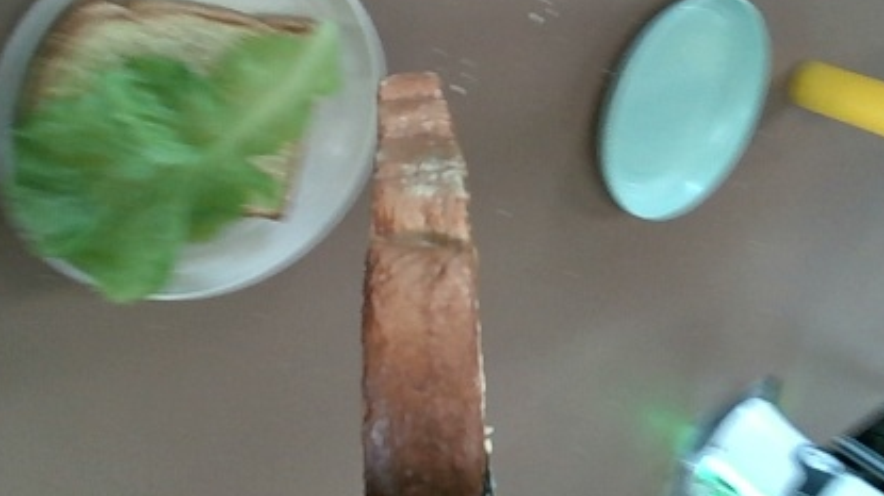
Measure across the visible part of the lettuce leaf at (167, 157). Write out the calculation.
Physical size ≈ 17.7 cm
Opposite edges: (29, 237), (337, 61)
Size in the image = √((337 - 29)² + (237 - 61)²) = 355 px
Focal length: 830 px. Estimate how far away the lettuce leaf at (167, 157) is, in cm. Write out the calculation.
Distance from the camera = focal length · physical size / size in the image = 830 · 17.7 / 355 = 41.4 cm
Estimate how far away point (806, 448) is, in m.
0.997
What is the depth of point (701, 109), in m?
0.722
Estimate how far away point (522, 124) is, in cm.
59.7
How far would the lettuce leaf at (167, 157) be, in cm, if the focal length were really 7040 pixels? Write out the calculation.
Distance from the camera = focal length · physical size / size in the image = 7040 · 17.7 / 355 = 351.0 cm
